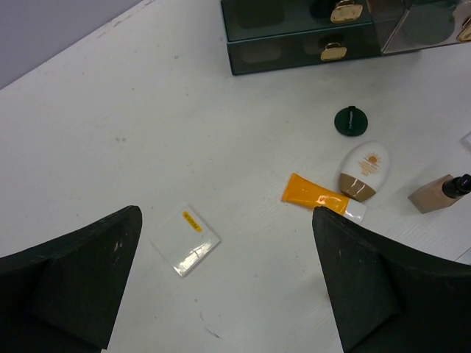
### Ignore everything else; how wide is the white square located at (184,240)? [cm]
7.5 cm

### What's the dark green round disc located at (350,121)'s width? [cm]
5.2 cm

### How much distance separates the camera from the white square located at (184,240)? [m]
0.419 m

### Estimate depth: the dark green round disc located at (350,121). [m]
0.450 m

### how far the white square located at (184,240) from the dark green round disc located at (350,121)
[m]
0.314 m

